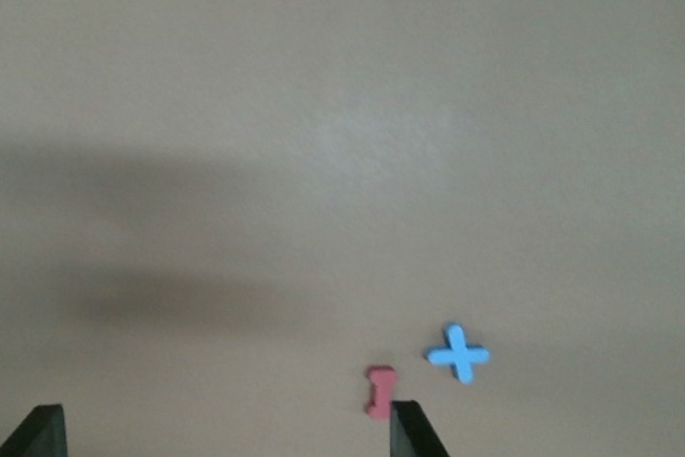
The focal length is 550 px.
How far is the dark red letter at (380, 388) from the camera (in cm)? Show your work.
True size ~ 3.5 cm
Endpoints: (379, 420), (382, 366)
Size in the image = sqrt((382 - 379)**2 + (420 - 366)**2) = 54 px
Depth = focal length * true size / size in the image = 550 * 3.5 / 54 = 35.6 cm
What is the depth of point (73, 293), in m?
0.333
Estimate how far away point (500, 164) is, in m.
0.338
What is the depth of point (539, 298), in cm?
34.8
